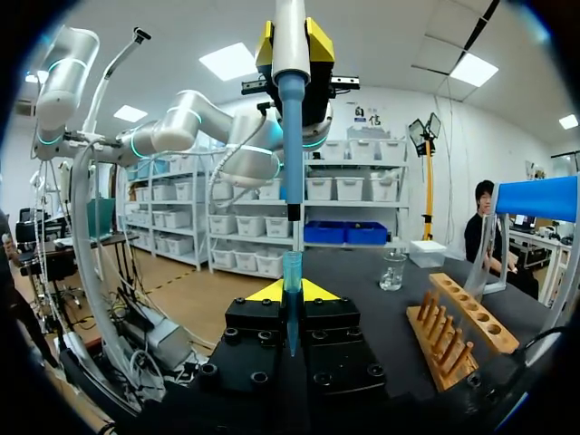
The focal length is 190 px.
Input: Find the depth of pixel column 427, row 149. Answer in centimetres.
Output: 147.4
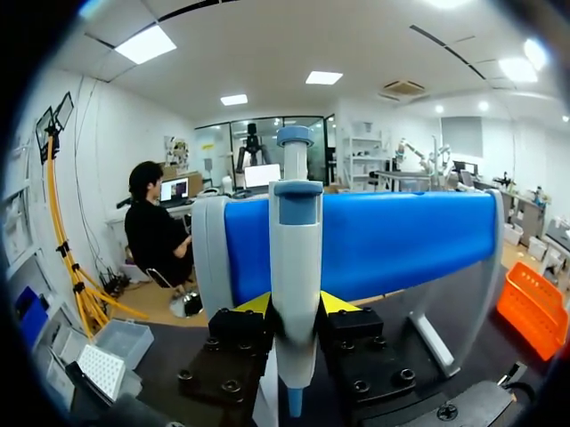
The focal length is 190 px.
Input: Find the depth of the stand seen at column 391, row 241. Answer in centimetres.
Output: 10.8
